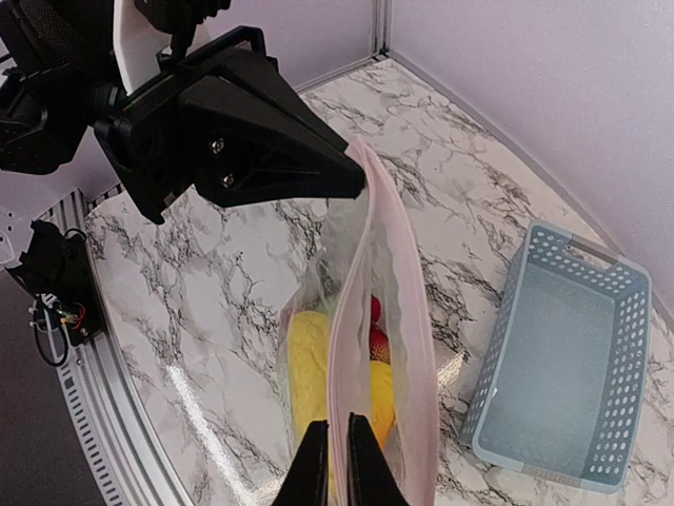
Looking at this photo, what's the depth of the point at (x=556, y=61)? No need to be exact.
43 centimeters.
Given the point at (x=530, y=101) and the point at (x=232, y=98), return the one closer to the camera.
The point at (x=232, y=98).
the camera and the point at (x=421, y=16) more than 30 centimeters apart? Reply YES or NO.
YES.
